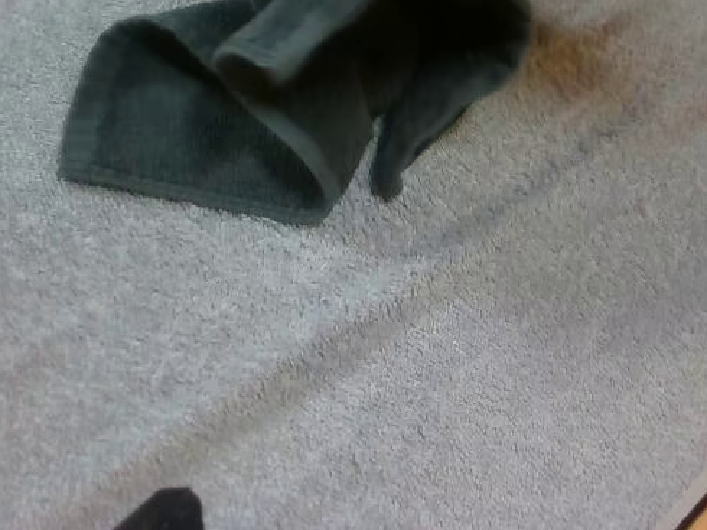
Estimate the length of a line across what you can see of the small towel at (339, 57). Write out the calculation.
Physical span: about 16.6 cm
Edge pixels: (130, 18), (497, 88)
Span in the image = sqrt((497 - 130)^2 + (88 - 18)^2) = 374 px
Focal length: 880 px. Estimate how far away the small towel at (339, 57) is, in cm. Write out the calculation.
Distance = focal length * physical span / span in the image = 880 * 16.6 / 374 = 39.1 cm
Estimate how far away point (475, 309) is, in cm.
37.3
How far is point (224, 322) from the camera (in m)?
0.343
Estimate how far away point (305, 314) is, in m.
0.353
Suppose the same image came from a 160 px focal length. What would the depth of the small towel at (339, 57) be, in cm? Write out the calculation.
Distance = focal length * physical span / span in the image = 160 * 16.6 / 374 = 7.1 cm
